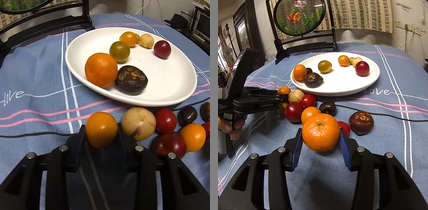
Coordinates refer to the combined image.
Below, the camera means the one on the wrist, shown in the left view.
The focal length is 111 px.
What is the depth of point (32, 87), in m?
0.172
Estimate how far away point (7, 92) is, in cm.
16.2
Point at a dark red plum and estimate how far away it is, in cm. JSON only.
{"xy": [169, 143], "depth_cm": 8.7}
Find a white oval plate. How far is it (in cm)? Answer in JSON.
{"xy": [173, 86], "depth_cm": 16.4}
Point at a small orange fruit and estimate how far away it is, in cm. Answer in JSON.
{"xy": [101, 128], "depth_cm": 10.1}
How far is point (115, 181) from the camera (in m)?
0.093
